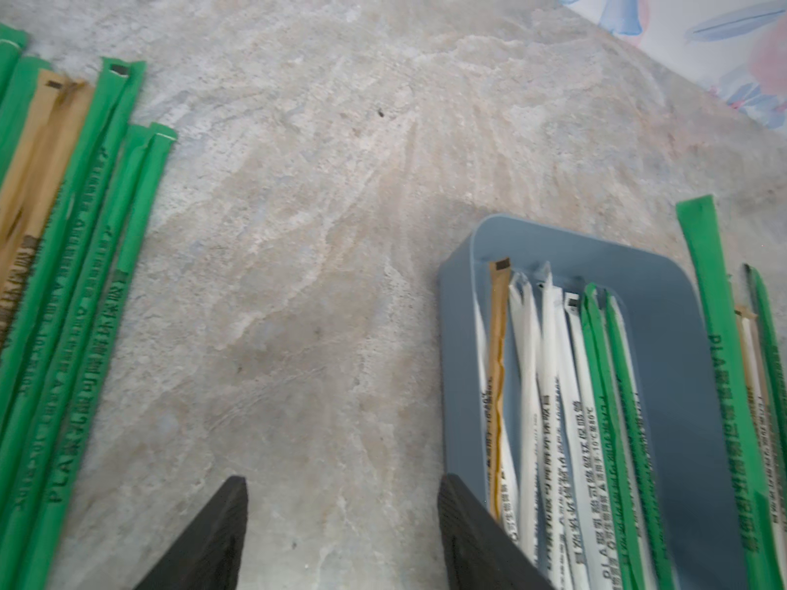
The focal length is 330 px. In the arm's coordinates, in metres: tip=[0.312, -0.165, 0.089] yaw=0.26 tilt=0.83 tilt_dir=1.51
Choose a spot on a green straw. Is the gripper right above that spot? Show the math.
Green straw: at (68, 456)
Spot straight below the gripper: (299, 456)
Error right in the picture ≈ -0.093 m
Error up in the picture ≈ 0.005 m
Picture right, in the arm's axes = (cos(yaw), sin(yaw)) = (cos(0.26), sin(0.26)) = (0.966, 0.257)
Picture up, in the arm's axes = (-sin(yaw), cos(yaw)) = (-0.257, 0.966)
Move = error right × picture right + error up × picture up = -0.093 × (0.966, 0.257) + 0.005 × (-0.257, 0.966) = (-0.091, -0.019) m
Goal = tip + move = (0.312, -0.165) + (-0.091, -0.019) = (0.221, -0.184) m
Length of the move = √((-0.091)² + (-0.019)²) = 0.093 m
Lined up (within 0.02 m)? 0.093 ≥ 0.02, so no
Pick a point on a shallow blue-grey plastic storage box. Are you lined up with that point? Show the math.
Shallow blue-grey plastic storage box: at (652, 287)
Spot straight below the gripper: (299, 456)
Error right in the picture ≈ 0.245 m
Error up in the picture ≈ 0.097 m
Picture right, in the arm's axes = (cos(yaw), sin(yaw)) = (cos(0.26), sin(0.26)) = (0.966, 0.257)
Picture up, in the arm's axes = (-sin(yaw), cos(yaw)) = (-0.257, 0.966)
Move = error right × picture right + error up × picture up = 0.245 × (0.966, 0.257) + 0.097 × (-0.257, 0.966) = (0.212, 0.157) m
Goal = tip + move = (0.312, -0.165) + (0.212, 0.157) = (0.524, -0.008) m
Length of the move = √(0.212² + 0.157²) = 0.264 m
Lined up (within 0.02 m)? 0.264 ≥ 0.02, so no
